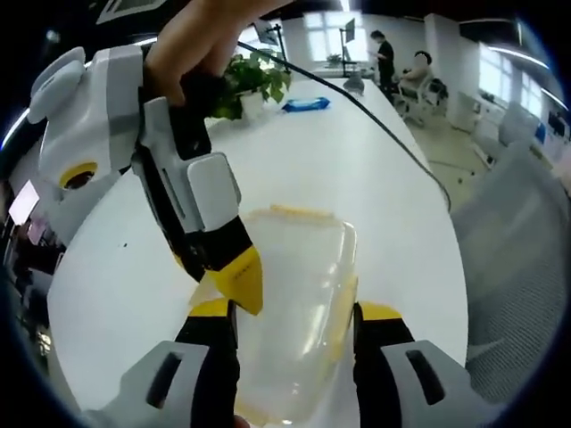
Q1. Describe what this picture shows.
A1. A wide-angle view in an office shows black and yellow gripper jaws near a clear plastic container on a white table, with a hand holding another white and black gripper, a green plant and people in the background.

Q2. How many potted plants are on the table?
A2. There is one potted plant on the table.

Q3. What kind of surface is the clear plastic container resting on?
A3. It is resting on a white table.

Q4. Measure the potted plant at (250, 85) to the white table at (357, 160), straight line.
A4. Roughly 449 millimeters.

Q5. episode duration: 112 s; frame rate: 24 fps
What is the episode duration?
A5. The episode duration is 112 s.

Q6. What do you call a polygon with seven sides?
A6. A heptagon

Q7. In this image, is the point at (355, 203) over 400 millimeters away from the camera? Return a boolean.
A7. False

